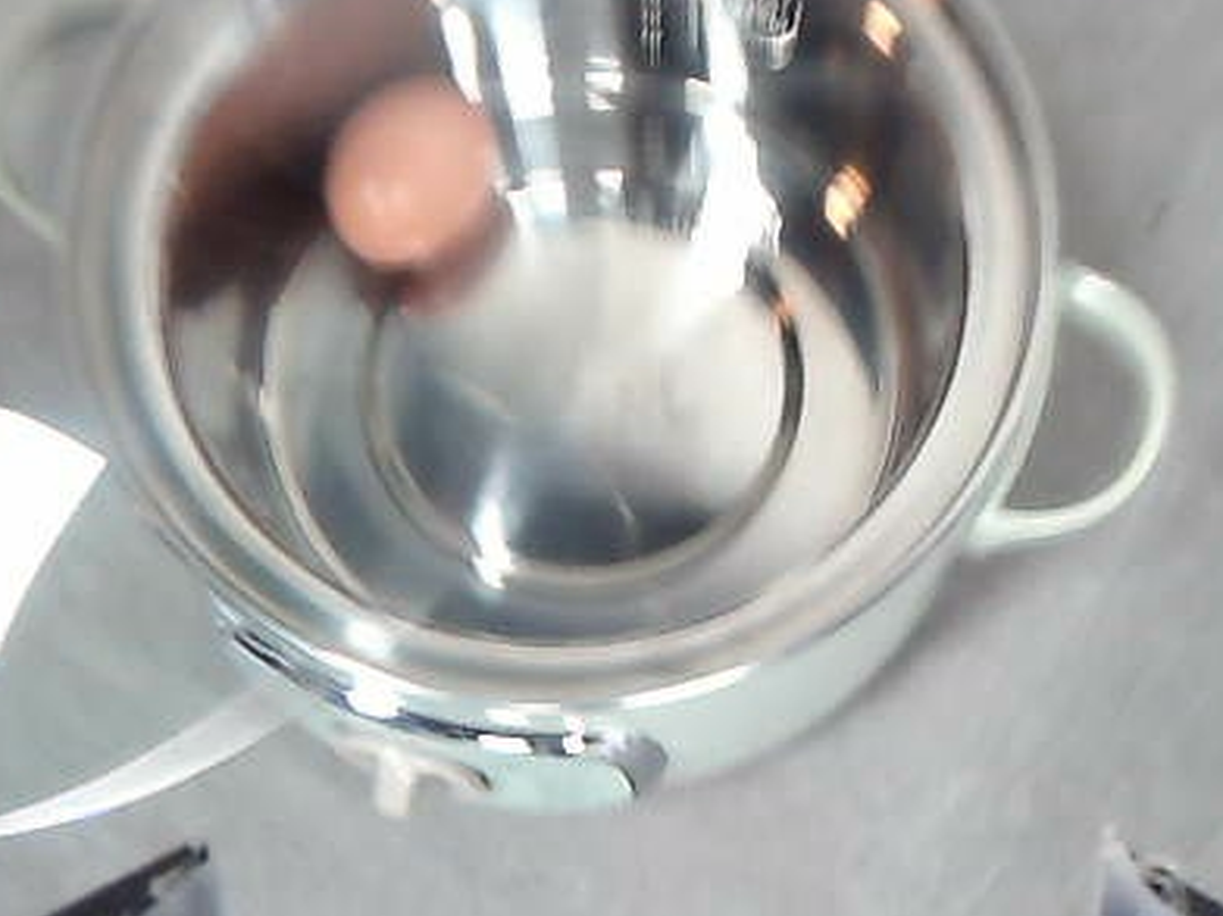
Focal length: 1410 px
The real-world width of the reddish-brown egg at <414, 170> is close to 2.2 inches.
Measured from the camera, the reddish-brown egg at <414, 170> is 15.6 inches away.
